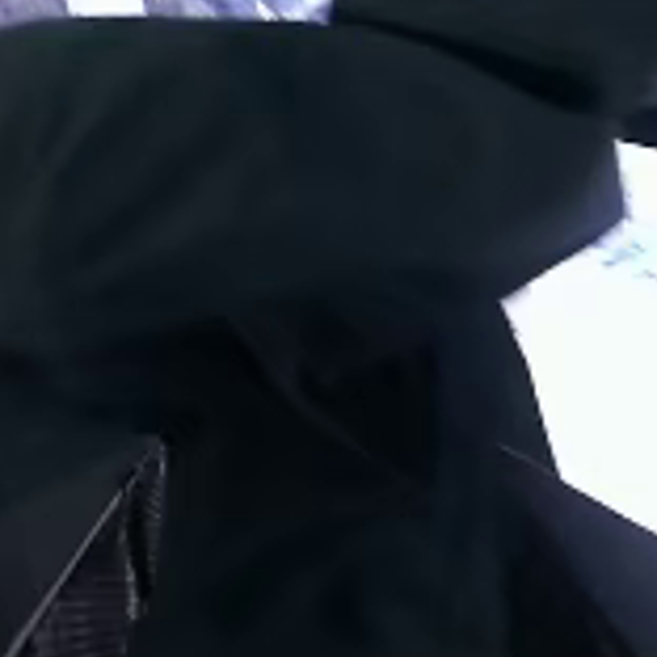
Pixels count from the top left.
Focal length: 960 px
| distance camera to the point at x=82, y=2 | 0.416m |
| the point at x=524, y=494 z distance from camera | 0.144m |
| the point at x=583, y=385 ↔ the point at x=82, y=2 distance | 0.264m |
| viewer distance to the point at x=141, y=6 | 0.401m |
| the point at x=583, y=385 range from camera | 0.322m |
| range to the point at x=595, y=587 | 0.116m |
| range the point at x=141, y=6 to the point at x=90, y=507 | 0.312m |
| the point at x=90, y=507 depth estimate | 0.135m |
